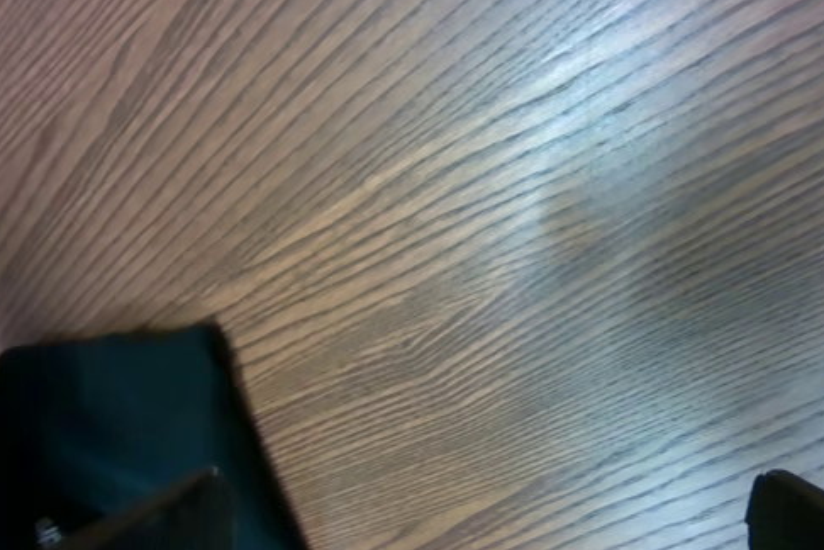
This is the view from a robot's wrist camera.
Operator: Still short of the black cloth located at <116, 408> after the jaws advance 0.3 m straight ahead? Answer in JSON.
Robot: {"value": false}
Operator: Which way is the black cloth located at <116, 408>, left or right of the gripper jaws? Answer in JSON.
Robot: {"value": "left"}
